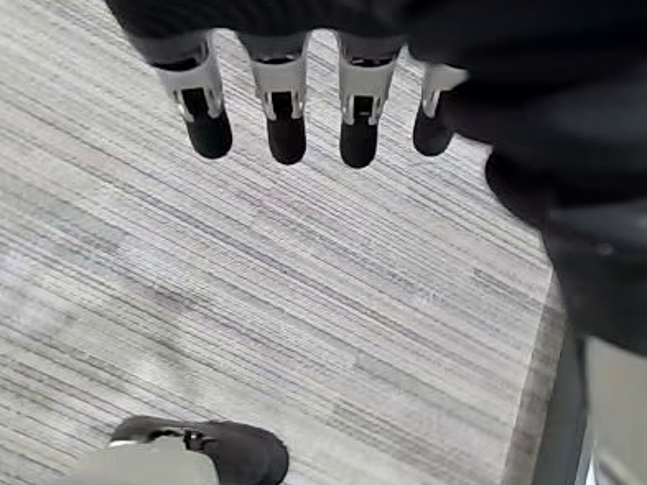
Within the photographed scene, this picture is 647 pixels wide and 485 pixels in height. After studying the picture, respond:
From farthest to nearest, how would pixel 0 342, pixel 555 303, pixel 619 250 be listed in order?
1. pixel 555 303
2. pixel 0 342
3. pixel 619 250

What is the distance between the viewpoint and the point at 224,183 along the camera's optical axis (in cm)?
65.7

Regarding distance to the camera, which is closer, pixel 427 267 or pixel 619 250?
pixel 619 250

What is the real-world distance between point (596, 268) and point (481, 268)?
0.685 metres

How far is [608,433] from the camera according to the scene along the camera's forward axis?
3.58 inches

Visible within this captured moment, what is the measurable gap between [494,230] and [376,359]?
0.262m

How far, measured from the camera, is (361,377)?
2.116 feet

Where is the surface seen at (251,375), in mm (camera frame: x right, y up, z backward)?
(-85, -157, -615)

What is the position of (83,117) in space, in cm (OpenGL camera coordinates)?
(-29.1, 15.2, -63.3)

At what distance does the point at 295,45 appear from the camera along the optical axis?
108 millimetres

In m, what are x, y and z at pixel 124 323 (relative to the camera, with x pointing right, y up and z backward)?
(-0.224, -0.091, -0.595)

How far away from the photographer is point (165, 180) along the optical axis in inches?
25.19

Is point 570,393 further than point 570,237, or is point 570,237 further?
point 570,393

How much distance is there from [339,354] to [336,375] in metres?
0.026

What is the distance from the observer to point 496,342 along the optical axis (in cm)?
69.9

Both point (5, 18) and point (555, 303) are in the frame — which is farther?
point (555, 303)

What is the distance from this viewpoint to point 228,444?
1.814 ft

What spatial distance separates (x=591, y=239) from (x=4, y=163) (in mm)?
675

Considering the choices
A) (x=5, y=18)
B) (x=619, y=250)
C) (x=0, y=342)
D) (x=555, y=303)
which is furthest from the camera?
(x=555, y=303)

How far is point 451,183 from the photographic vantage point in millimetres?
740

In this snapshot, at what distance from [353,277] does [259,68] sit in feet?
1.791

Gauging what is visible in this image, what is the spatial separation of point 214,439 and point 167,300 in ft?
0.544

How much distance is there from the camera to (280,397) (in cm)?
61.7
